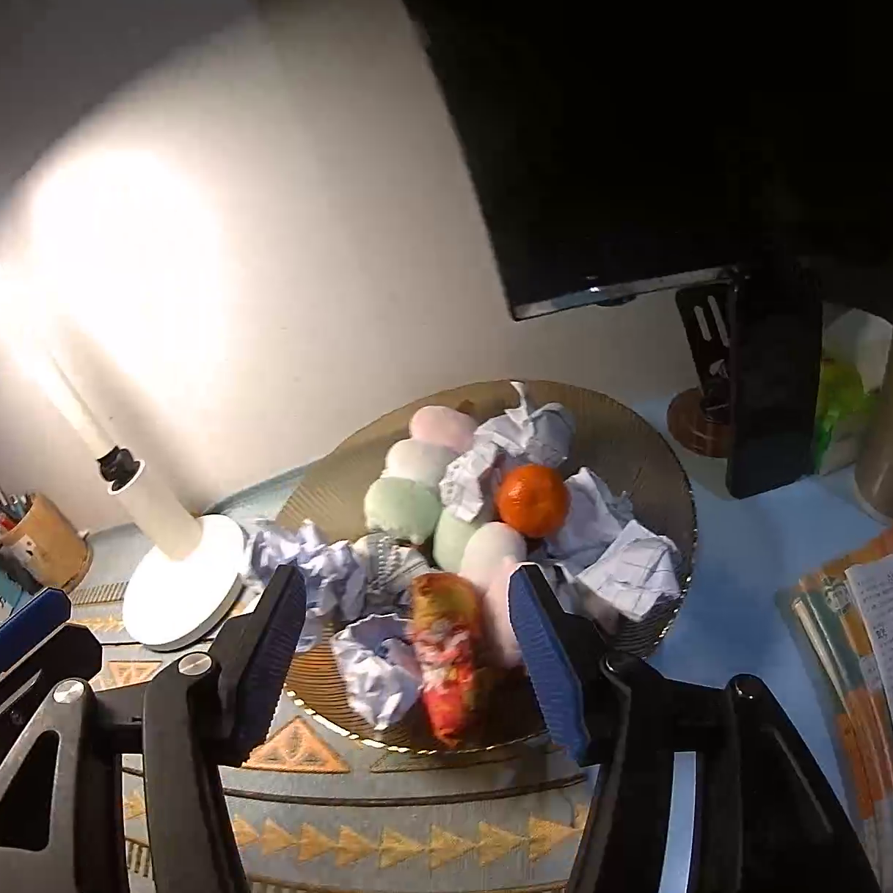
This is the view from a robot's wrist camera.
In reality, the tangerine at (x=533, y=500) is 4.0 centimeters wide.
The white desk lamp at (x=179, y=585) has a depth from the camera of 38.4 centimeters.
Along the camera's viewing axis, the phone stand at (x=759, y=378) is 22.3 centimeters out.
Between the red snack packet at (x=450, y=666) and the round brown woven bowl at (x=634, y=437), the one lying at greater depth is the round brown woven bowl.
Seen from the camera, of the pen cup at (x=39, y=541) and the tangerine at (x=533, y=500) the further one is the pen cup.
